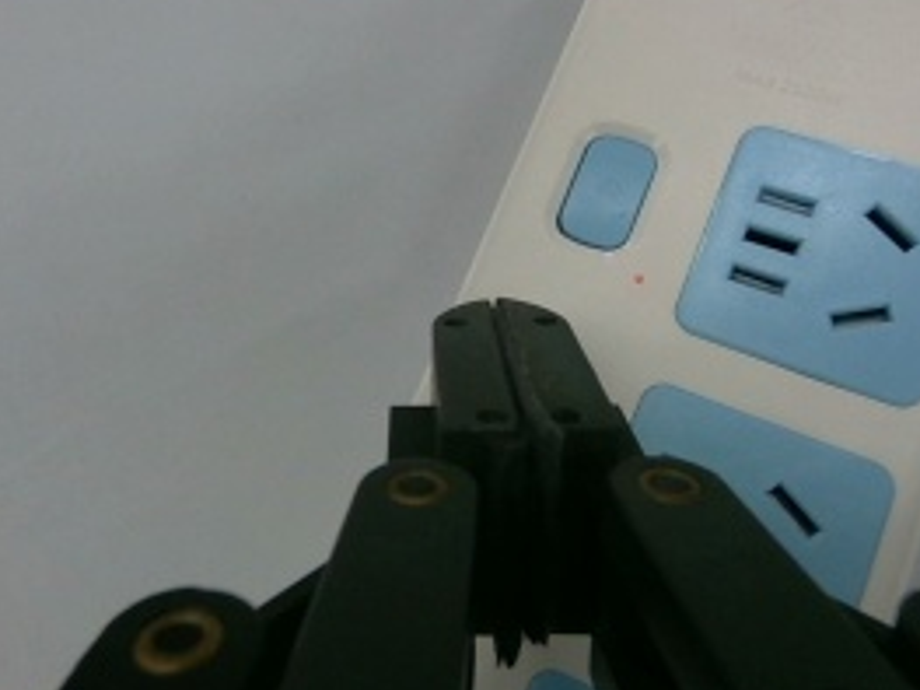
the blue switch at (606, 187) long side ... 1.8 cm
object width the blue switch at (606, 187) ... 1.2 cm
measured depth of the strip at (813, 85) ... 11.4 cm
